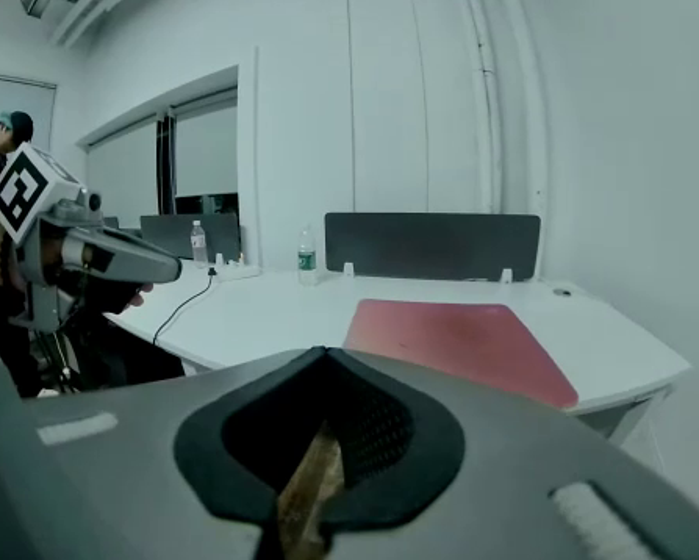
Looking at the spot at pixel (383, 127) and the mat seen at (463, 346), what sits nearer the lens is the mat seen at (463, 346).
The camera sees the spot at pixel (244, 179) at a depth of 38.6 in.
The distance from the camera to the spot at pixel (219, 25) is 28.3 in.
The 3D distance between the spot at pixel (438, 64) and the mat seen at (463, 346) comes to 40.4 in.
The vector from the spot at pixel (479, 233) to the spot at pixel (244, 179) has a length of 40.6 in.
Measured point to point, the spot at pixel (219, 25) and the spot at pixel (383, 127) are 45.6 in apart.
